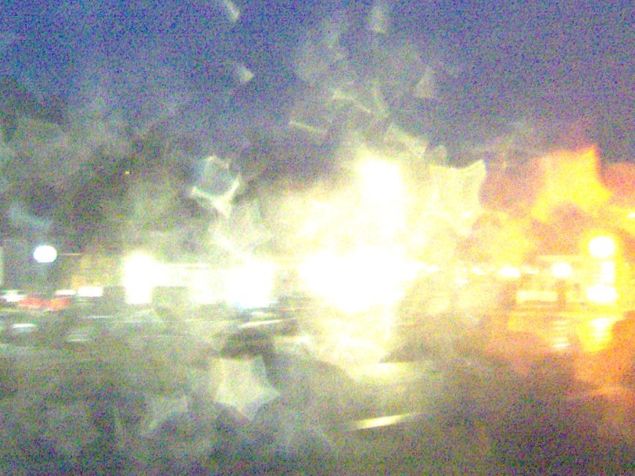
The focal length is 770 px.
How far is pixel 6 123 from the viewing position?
2775cm

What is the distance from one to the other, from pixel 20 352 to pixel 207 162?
109ft

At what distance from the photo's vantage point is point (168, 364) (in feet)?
31.2

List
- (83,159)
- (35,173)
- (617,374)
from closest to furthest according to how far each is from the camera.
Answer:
(617,374)
(83,159)
(35,173)

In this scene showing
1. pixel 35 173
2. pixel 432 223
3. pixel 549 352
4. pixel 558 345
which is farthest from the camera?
pixel 432 223

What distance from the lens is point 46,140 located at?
35.4 metres

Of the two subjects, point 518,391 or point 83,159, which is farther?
point 83,159

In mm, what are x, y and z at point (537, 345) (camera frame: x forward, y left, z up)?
(12760, -3265, -1598)

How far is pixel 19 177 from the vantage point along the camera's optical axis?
26337mm

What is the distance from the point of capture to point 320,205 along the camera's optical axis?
43651 millimetres

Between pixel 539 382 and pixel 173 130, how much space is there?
30218mm

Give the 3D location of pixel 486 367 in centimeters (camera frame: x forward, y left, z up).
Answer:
(1015, -202, -154)

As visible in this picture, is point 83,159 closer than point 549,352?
No

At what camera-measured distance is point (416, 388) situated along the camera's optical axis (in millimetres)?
8096

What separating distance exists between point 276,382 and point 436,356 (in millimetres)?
3603

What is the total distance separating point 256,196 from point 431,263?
1055 inches

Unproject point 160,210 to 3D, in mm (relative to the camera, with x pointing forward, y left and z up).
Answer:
(36239, 7481, 1289)

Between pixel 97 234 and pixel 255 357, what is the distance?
2579 centimetres

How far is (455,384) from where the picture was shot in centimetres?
853

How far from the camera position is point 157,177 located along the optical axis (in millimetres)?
35447

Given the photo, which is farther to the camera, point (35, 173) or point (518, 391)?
point (35, 173)

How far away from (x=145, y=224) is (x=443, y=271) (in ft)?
101

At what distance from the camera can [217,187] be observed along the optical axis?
42020mm
